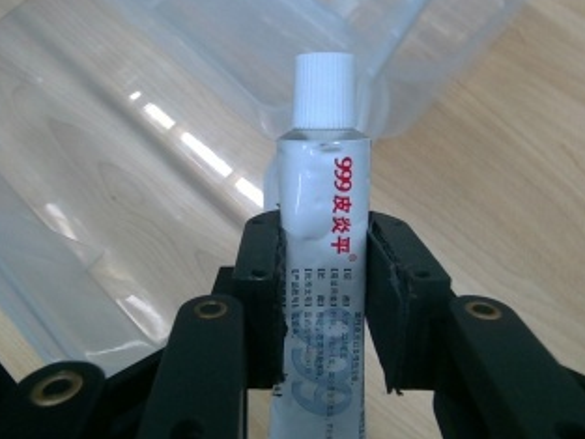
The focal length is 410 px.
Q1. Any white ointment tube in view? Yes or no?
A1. Yes.

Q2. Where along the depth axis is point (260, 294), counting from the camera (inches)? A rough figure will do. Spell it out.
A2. Three inches.

